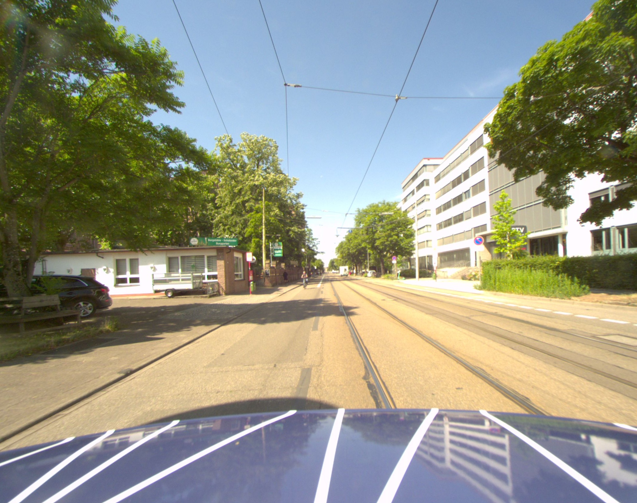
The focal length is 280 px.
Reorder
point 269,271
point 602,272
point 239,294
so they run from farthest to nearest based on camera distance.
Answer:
point 269,271 → point 239,294 → point 602,272

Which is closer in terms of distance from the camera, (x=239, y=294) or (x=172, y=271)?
(x=172, y=271)

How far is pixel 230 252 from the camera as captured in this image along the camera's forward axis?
21.0 m

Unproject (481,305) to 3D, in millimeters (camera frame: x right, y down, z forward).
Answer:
(6647, 2203, 10527)

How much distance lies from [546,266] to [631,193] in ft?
25.8

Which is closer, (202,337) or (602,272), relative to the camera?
(202,337)

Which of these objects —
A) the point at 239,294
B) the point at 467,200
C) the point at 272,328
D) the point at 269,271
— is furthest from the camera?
the point at 467,200

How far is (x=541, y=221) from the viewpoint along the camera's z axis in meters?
25.9

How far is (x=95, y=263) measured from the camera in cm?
2017

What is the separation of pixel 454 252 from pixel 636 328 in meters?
42.8

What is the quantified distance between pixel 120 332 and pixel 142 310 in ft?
18.5

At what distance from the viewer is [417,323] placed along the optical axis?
7.85m

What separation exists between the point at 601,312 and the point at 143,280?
24.4 meters

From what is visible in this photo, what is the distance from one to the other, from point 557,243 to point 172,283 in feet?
119

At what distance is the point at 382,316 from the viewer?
367 inches

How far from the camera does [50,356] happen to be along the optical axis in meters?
6.28

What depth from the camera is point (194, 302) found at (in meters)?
16.6

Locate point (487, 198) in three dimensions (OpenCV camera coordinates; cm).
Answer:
(2299, -709, 3605)

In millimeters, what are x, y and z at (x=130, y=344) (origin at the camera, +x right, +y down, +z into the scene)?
(-4616, 2330, 7137)

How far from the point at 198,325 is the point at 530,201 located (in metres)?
32.7

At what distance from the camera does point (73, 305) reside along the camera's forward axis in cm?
1071

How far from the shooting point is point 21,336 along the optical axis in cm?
740

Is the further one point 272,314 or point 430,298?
point 430,298
